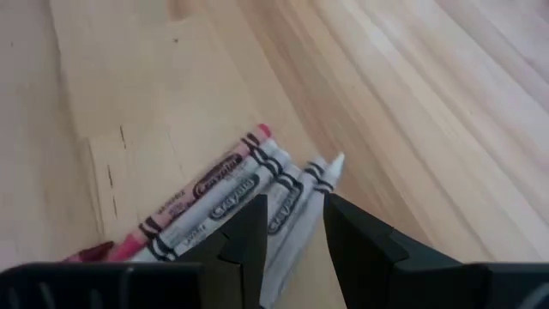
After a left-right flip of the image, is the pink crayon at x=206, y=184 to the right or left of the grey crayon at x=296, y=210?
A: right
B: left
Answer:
A
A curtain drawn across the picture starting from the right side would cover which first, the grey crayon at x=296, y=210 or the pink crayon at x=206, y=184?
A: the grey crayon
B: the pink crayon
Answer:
A
